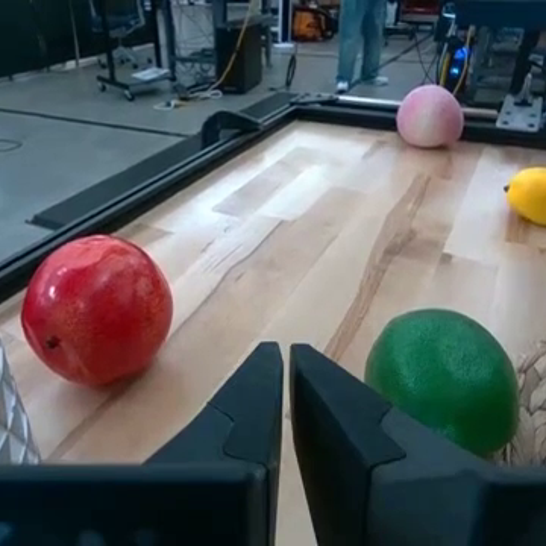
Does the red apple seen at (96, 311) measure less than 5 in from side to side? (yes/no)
yes
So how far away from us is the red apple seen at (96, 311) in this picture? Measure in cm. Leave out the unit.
24.9
